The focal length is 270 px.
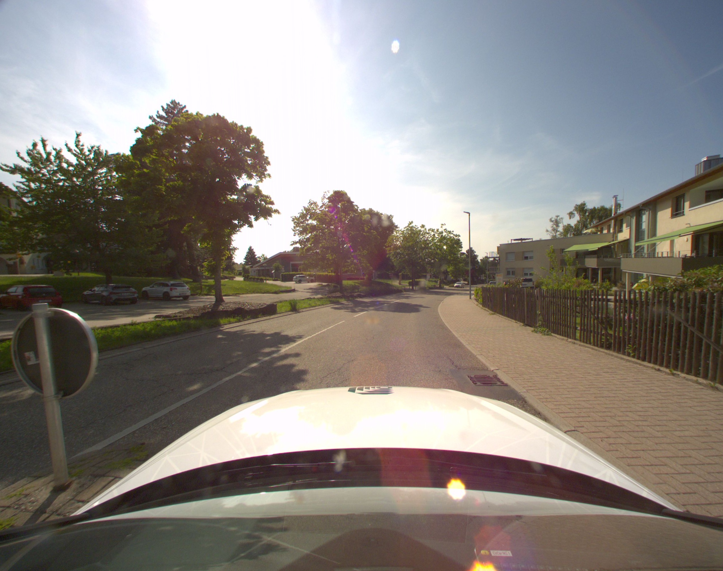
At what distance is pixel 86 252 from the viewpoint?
21.1m

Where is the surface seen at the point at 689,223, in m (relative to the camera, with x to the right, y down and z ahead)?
(23.02, -4.28, 19.31)

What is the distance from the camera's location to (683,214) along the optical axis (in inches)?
793

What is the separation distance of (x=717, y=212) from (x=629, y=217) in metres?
17.5

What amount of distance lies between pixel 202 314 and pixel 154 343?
12.8ft

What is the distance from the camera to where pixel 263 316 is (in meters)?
12.8

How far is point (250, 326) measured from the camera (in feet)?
34.3

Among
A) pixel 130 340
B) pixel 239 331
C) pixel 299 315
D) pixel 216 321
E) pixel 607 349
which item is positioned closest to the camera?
pixel 607 349

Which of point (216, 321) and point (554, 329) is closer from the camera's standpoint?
point (554, 329)

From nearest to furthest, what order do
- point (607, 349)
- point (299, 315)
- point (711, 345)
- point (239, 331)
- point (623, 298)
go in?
point (711, 345) < point (623, 298) < point (607, 349) < point (239, 331) < point (299, 315)

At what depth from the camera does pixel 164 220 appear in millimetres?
12618

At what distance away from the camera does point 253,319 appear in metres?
11.8

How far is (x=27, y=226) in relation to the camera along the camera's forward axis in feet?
61.9

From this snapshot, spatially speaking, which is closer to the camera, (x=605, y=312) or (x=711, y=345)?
(x=711, y=345)

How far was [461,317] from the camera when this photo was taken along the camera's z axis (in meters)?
11.9

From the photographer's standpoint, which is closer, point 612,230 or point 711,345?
point 711,345

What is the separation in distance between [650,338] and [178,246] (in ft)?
131

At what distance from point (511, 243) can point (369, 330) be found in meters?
50.1

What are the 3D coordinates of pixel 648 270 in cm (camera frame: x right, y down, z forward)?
(1877, -88, 1804)

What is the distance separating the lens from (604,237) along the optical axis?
37194mm

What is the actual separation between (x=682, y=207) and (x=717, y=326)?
2604cm

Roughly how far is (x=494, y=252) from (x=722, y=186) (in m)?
37.6

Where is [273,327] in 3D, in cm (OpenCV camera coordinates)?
(-346, 160, 1007)
